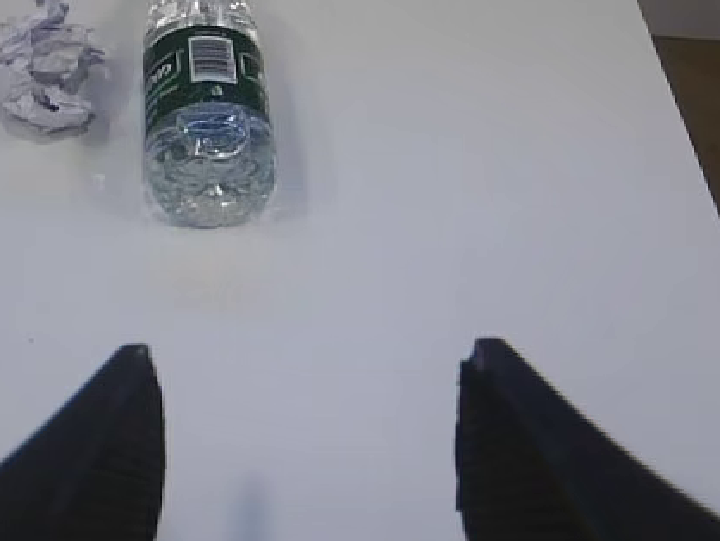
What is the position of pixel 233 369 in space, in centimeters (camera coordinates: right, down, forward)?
(-5.5, 4.3, 36.8)

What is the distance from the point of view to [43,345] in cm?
36.1

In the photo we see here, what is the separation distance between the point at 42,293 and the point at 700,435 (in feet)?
0.968

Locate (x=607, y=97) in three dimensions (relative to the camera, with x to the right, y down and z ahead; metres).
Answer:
(0.145, -0.102, 0.500)

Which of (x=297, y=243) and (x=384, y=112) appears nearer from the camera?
(x=297, y=243)

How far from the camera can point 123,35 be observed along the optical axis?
47.2 cm

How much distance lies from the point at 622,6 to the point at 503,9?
8.2 cm

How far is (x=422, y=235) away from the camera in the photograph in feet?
1.390

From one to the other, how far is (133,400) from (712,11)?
5.783ft

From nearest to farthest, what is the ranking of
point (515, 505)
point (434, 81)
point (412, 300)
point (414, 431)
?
point (515, 505) < point (414, 431) < point (412, 300) < point (434, 81)

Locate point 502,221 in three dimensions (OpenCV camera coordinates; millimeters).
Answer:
(73, -25, 437)

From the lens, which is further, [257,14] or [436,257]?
[257,14]

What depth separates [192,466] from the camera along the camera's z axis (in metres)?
0.343

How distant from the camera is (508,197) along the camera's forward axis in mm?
446

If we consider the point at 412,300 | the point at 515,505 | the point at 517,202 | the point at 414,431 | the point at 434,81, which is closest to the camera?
the point at 515,505

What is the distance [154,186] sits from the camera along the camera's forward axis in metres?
0.378

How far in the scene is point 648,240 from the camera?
44.3 centimetres

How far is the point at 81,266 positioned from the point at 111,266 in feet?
0.043

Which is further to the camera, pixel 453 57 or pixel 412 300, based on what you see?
pixel 453 57

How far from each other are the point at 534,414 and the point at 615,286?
0.343 metres

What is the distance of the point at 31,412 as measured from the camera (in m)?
0.344

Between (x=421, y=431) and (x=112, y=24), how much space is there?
0.290 m

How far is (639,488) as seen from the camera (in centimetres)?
8.5
